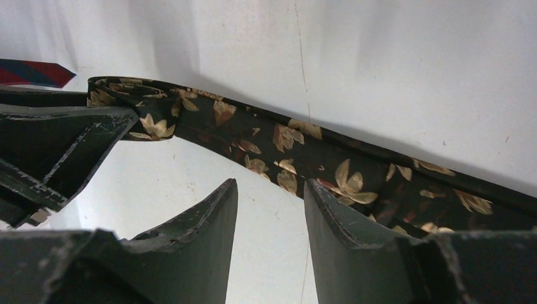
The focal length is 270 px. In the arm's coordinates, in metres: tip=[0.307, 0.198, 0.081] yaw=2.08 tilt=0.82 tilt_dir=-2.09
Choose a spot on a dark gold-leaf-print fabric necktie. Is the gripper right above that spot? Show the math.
Dark gold-leaf-print fabric necktie: pixel (420, 197)
Spot straight below the gripper: (312, 160)
Error right in the image ≈ 0.073 m
Error up in the image ≈ -0.018 m
Image right, in the arm's axes = (cos(yaw), sin(yaw)) = (cos(2.08), sin(2.08)) = (-0.487, 0.873)
Image up, in the arm's axes = (-sin(yaw), cos(yaw)) = (-0.873, -0.487)
Move = error right * image right + error up * image up = 0.073 * (-0.487, 0.873) + (-0.018) * (-0.873, -0.487) = (-0.020, 0.072) m
Target = tip + move = (0.307, 0.198) + (-0.020, 0.072) = (0.287, 0.270) m
Distance to move = sqrt((-0.020)^2 + 0.072^2) = 0.075 m
Lined up (within 0.02 m)? 0.075 >= 0.02, so no
